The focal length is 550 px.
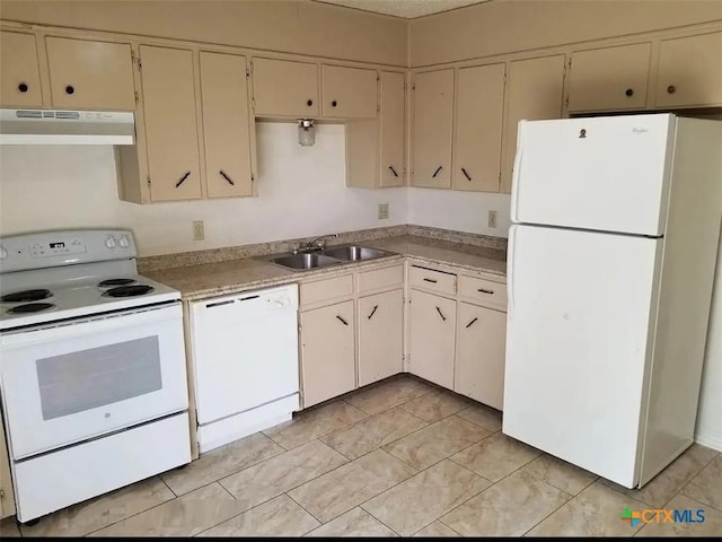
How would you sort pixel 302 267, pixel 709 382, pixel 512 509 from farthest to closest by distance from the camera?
pixel 302 267 > pixel 709 382 > pixel 512 509

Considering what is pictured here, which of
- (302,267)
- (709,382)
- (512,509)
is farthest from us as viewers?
(302,267)

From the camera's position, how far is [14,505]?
235 cm

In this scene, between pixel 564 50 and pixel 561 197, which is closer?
pixel 561 197

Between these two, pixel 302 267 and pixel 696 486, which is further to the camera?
pixel 302 267

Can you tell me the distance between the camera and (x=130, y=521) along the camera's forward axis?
2.41 metres

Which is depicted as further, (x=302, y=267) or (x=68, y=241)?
(x=302, y=267)

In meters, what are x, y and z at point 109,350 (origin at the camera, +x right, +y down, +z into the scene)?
(-1.12, 0.35, 2.46)

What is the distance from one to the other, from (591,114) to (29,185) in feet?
9.69

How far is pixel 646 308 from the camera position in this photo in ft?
7.64

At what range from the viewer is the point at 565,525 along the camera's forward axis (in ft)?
7.76

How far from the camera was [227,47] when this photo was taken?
2963 millimetres

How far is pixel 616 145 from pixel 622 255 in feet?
1.52

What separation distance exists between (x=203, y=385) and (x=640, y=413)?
2.08 metres

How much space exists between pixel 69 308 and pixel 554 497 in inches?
91.1

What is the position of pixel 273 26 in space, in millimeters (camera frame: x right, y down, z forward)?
(-494, -1379, 3129)

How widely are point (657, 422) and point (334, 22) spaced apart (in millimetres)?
2838

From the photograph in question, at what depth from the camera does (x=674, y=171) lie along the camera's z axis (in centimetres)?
226

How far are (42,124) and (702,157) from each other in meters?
2.93

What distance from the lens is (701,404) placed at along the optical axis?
296cm

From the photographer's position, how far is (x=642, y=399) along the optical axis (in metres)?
2.43

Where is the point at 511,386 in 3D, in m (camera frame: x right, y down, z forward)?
(0.79, 0.61, 2.91)

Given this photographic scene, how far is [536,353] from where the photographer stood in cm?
277
